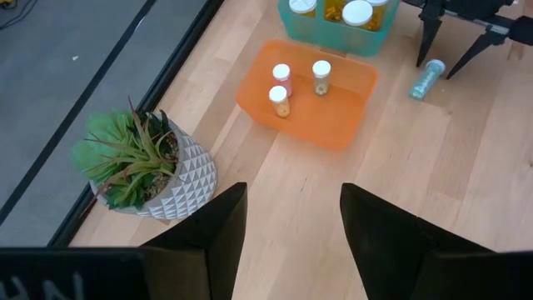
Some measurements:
To make the potted plant at <143, 162> bump the round white cap at <281, 70> by a sideways shove, should the shove go leftward or rightward, as the camera sees it? -> rightward
To hide the potted plant at <143, 162>, which half of the photo should you cover, the left or right? -> left
